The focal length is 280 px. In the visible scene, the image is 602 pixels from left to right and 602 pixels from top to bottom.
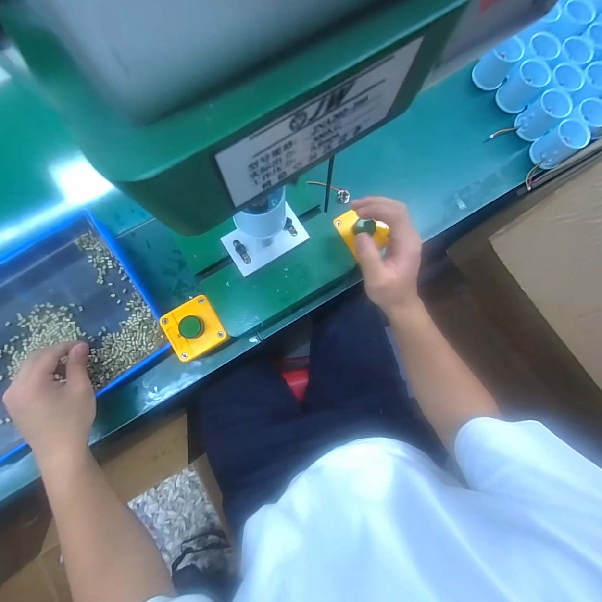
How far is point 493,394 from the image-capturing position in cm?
77.3

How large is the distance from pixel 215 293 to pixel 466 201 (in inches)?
16.76

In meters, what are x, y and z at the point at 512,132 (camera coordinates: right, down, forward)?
(0.375, -0.298, 0.493)

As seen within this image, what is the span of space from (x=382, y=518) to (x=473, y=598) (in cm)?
10.9

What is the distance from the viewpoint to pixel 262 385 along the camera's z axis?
1.978ft

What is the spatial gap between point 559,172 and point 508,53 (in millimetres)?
217

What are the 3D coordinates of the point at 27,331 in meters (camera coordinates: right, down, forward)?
(-0.385, 0.043, 0.391)

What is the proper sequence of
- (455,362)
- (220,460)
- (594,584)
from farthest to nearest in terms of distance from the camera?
(220,460) → (455,362) → (594,584)

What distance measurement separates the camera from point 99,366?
38.1 centimetres

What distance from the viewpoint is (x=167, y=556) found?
0.750 meters

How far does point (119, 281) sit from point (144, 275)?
0.035 m

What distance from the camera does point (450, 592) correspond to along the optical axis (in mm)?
212

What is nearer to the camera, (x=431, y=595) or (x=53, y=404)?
(x=431, y=595)

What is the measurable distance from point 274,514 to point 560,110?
763 millimetres

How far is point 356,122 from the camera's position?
4.33 inches

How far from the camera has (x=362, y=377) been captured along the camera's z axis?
0.548 metres

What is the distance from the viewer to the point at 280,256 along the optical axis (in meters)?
0.358

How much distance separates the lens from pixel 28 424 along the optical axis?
30.6 cm

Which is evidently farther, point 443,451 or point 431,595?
point 443,451

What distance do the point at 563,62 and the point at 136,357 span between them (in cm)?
81.9

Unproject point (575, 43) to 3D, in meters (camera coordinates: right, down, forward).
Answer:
(0.461, -0.433, 0.466)

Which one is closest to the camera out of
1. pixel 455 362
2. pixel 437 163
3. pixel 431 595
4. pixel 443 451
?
pixel 431 595

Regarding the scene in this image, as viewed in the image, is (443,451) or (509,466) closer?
(509,466)
